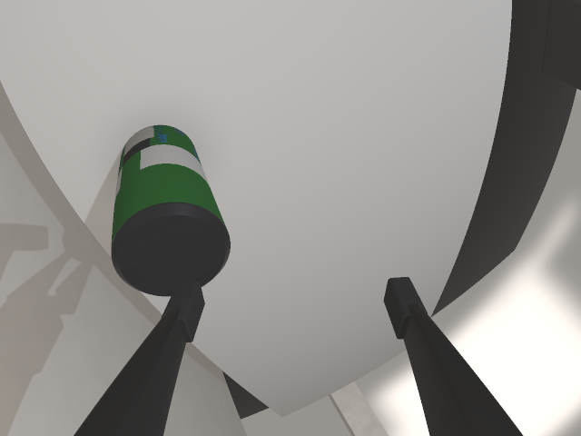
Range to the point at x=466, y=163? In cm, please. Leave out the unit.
43.5
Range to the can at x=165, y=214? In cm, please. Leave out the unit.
12.9
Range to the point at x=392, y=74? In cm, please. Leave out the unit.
27.6
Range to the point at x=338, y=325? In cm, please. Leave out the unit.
57.5
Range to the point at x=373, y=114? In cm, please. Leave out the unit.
29.8
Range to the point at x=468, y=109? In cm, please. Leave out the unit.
35.8
